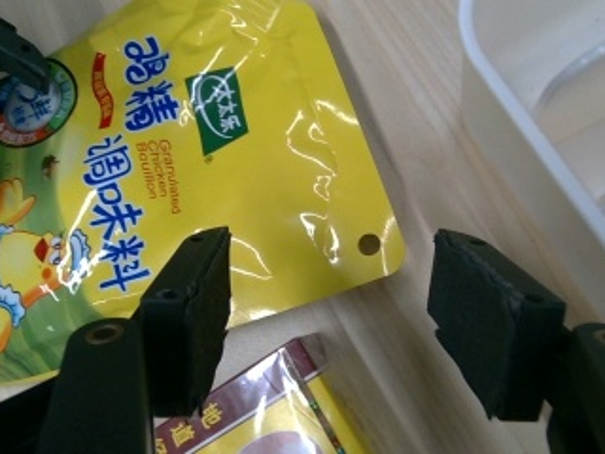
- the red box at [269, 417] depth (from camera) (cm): 11.9
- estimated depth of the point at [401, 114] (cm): 14.8
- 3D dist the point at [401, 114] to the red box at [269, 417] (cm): 11.0
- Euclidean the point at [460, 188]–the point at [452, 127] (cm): 2.2
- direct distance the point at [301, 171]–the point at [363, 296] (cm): 4.7
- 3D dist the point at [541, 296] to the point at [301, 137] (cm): 9.0
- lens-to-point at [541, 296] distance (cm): 6.8
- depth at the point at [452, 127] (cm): 14.3
